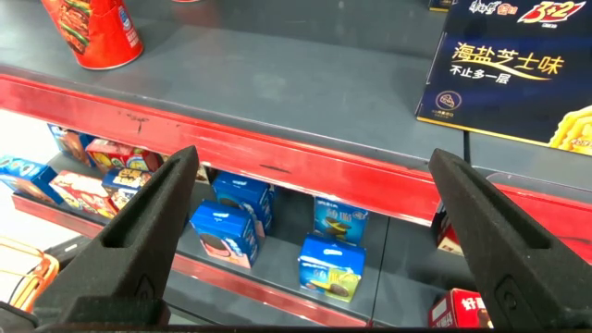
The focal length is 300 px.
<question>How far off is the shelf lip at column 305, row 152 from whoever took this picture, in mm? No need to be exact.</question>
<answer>About 234mm.</answer>
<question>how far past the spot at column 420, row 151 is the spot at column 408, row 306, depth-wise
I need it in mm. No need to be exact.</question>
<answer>About 340mm.</answer>
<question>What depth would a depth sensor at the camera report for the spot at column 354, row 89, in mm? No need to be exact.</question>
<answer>About 271mm.</answer>
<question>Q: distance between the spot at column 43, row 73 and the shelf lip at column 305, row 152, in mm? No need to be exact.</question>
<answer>About 291mm.</answer>
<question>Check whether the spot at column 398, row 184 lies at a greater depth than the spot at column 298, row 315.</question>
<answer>Nope.</answer>
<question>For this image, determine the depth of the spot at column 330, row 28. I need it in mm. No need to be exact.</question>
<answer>About 353mm.</answer>
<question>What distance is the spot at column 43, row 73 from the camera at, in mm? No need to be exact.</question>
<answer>About 310mm.</answer>
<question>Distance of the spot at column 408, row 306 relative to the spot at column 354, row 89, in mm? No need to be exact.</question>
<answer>About 465mm.</answer>
